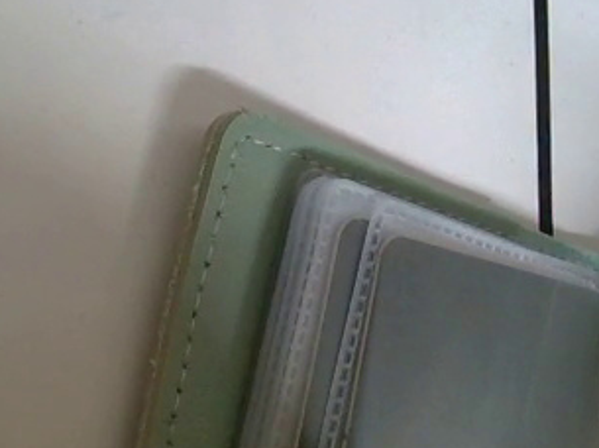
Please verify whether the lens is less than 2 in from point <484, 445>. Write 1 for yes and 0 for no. 0
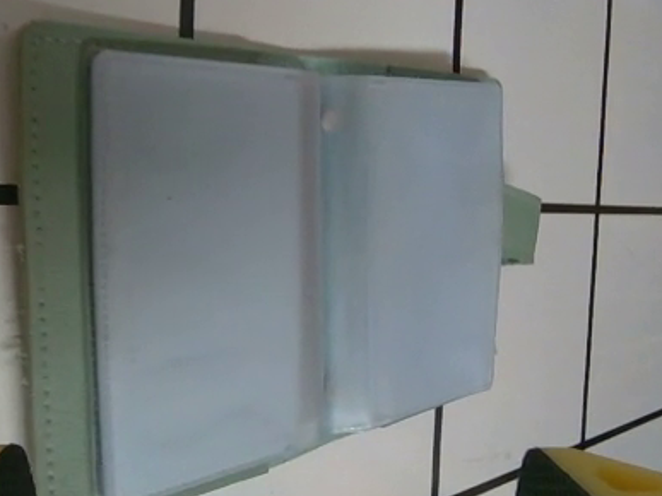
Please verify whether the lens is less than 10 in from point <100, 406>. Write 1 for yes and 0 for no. 1
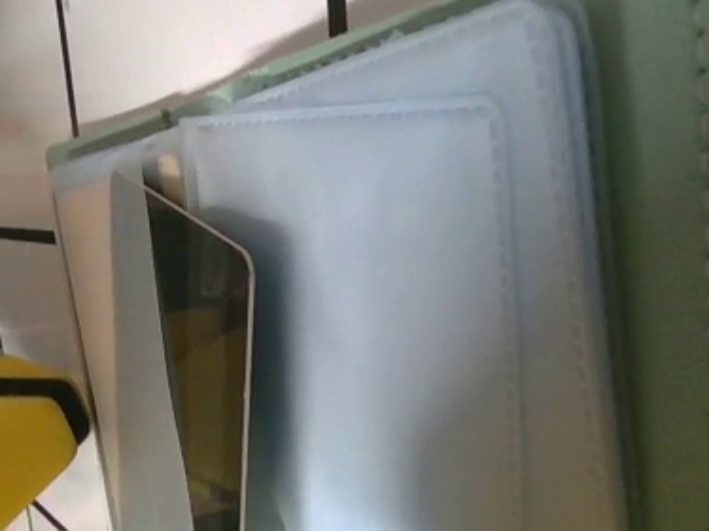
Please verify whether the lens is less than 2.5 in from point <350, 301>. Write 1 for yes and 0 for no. 0
